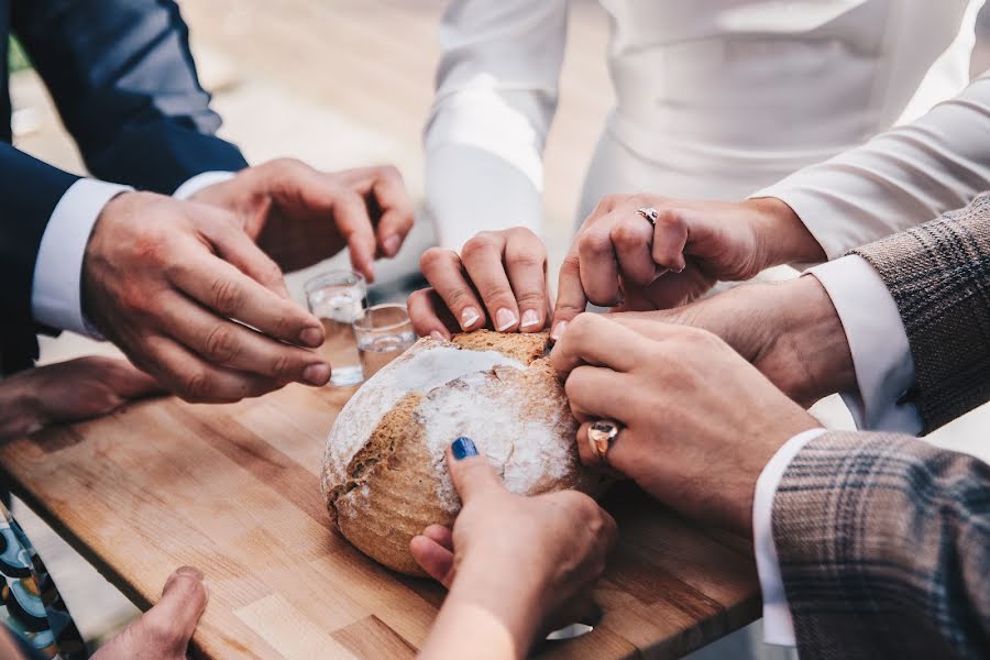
**i need the depth for the white dress shirt cuff @ <766, 541>**
28.7 in

**length the small shot glass @ <339, 320> please**
3.0 in

**How big is the white dress shirt cuff @ <766, 541> along its longest side?**
3.8 in

**camera to the small shot glass @ <339, 320> distance pls**
40.2 in

